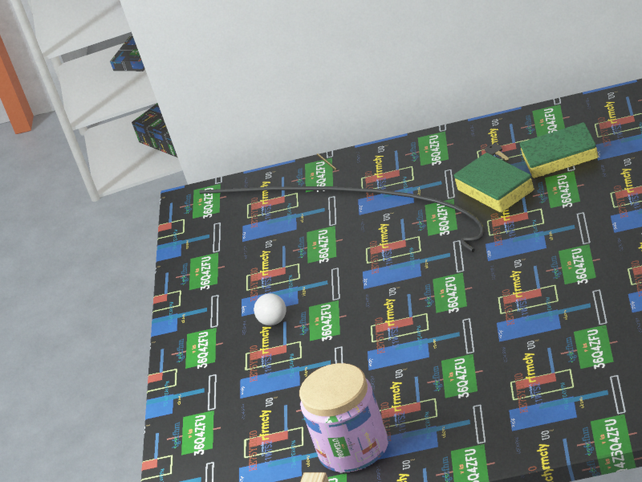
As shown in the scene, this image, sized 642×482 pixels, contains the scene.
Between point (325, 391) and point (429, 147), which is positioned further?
point (429, 147)

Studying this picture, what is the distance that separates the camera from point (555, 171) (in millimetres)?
2969

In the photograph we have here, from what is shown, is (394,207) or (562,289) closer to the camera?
(562,289)

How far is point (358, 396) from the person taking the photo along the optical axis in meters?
2.534

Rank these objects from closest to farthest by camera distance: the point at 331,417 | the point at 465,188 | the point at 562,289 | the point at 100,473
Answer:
the point at 331,417
the point at 562,289
the point at 465,188
the point at 100,473

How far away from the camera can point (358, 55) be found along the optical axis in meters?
3.331

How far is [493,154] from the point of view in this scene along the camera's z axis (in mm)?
3039

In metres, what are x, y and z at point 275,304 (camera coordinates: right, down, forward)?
(-0.060, 0.084, 2.836)

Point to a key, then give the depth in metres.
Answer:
(496, 150), 3.042 metres

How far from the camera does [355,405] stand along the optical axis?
99.84 inches

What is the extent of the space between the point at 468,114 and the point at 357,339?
71.9cm

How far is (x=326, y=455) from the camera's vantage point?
2579mm

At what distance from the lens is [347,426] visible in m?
2.540

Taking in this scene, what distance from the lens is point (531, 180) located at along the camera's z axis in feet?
9.635

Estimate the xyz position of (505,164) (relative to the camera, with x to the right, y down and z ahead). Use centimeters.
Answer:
(25.7, -10.7, 296.6)

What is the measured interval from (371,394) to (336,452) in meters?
0.082

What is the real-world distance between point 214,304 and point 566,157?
52.8 cm

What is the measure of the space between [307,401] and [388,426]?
14.0cm
